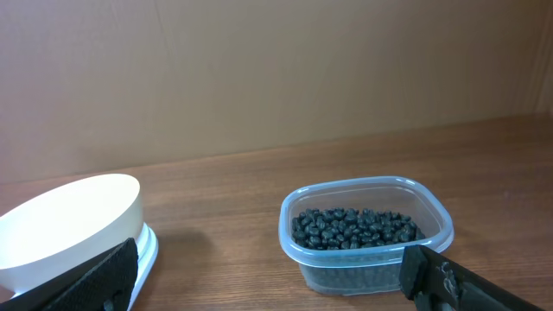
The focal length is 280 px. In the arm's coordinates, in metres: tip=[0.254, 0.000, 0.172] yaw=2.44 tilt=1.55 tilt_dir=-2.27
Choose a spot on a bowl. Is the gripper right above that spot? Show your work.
Bowl: at (358, 271)
Spot straight below the gripper: below the picture
Gap right in the picture ≈ 0.055 m
Gap up in the picture ≈ 0.112 m
Picture right, in the arm's axes = (cos(yaw), sin(yaw)) = (cos(2.44), sin(2.44)) = (-0.764, 0.645)
Picture up, in the arm's axes = (-sin(yaw), cos(yaw)) = (-0.645, -0.764)
Move = gap right × picture right + gap up × picture up = 0.055 × (-0.764, 0.645) + 0.112 × (-0.645, -0.764) = (-0.114, -0.050) m
Target = tip + move = (0.254, 0.000) + (-0.114, -0.050) = (0.140, -0.050) m
Distance to move = √((-0.114)² + (-0.050)²) = 0.124 m
Lined up (within 0.02 m)? 0.124 ≥ 0.02, so no
